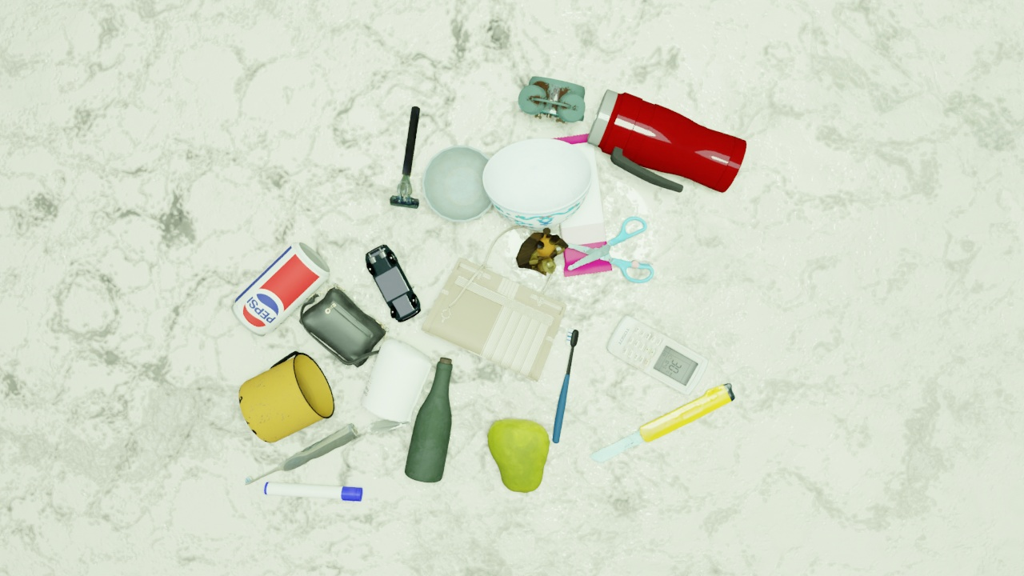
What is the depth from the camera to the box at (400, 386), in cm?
103.3
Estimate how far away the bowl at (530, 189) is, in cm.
98.7
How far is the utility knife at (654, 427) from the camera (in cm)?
104.2
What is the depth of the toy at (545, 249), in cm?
98.0
